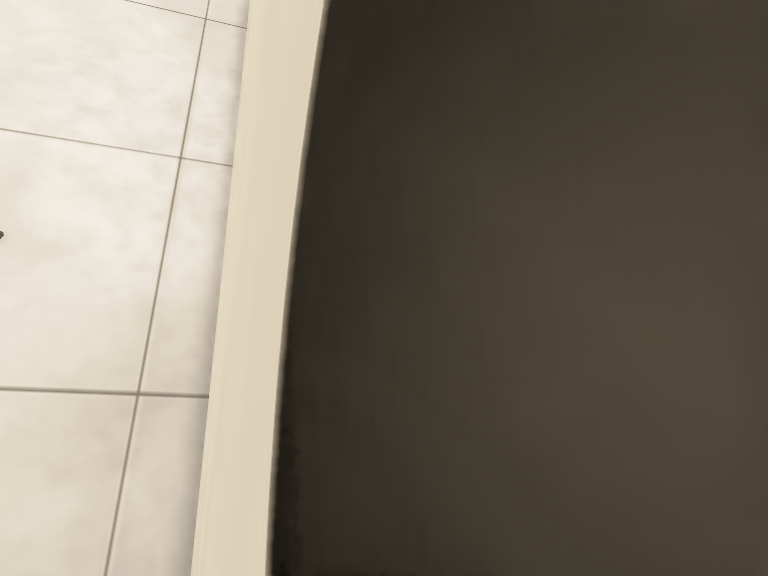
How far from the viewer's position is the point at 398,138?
11.15 inches

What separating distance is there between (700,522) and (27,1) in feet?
5.044

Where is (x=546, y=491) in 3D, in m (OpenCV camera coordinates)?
(0.040, 0.050, 0.133)

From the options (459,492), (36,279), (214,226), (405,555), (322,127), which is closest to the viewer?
(459,492)

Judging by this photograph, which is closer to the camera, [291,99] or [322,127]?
[291,99]

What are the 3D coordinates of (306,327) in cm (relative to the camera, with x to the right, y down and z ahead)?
(-7.3, 3.7, 50.6)

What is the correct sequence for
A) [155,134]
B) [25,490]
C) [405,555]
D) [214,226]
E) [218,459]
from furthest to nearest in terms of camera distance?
[155,134]
[214,226]
[25,490]
[405,555]
[218,459]

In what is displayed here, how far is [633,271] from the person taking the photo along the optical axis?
0.369ft

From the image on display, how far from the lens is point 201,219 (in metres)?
1.004

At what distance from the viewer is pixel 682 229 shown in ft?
0.333

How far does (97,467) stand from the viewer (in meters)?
0.726

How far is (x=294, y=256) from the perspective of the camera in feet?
2.106

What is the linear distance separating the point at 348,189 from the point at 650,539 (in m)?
0.321

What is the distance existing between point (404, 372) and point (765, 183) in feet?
0.558

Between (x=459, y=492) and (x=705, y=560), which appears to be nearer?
(x=705, y=560)

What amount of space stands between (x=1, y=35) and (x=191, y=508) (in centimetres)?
104.6

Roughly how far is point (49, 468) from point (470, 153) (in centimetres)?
75.5

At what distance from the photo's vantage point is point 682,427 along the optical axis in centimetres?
9.7

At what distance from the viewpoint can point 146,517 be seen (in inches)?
28.01

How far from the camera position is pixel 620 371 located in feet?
0.372

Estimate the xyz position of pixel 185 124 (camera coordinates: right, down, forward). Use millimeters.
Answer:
(-416, -343, 1125)

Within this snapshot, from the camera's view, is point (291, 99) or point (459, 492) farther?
point (459, 492)

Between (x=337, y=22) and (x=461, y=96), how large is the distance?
1.178 feet
